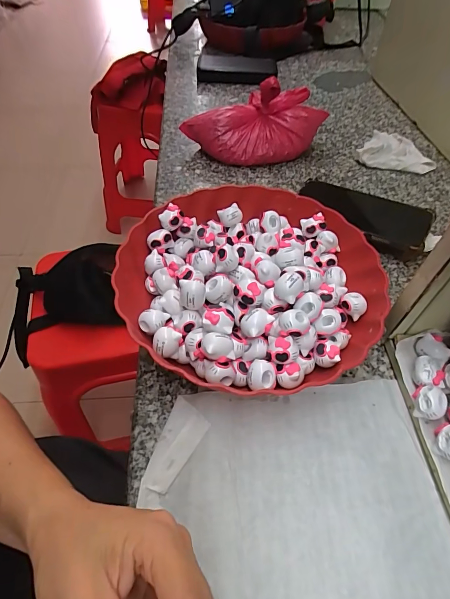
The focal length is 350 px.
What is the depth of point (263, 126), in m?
0.466
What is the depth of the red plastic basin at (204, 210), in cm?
34.0
